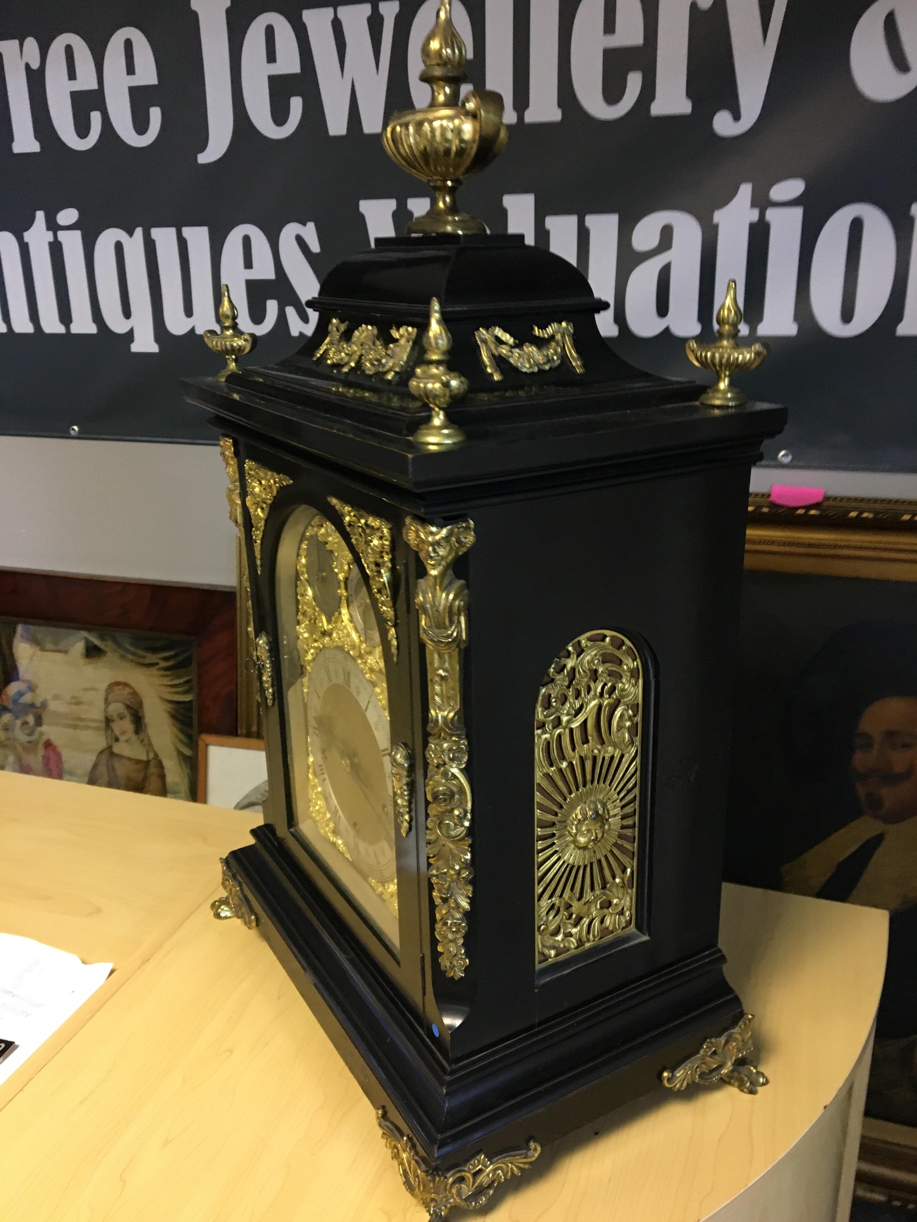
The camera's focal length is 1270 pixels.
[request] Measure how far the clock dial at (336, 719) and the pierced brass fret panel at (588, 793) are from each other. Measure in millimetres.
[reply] roughly 173 millimetres
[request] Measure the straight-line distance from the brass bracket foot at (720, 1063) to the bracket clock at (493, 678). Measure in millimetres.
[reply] It's about 312 millimetres.
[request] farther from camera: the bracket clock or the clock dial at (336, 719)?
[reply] Farther: the clock dial
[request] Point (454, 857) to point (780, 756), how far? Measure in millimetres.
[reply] Roughly 483 millimetres.
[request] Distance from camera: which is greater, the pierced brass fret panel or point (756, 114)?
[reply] My answer is point (756, 114).
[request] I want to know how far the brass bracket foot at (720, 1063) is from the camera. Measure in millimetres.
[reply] 783 millimetres or so.
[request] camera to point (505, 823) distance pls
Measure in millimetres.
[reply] It's roughly 683 millimetres from the lens.
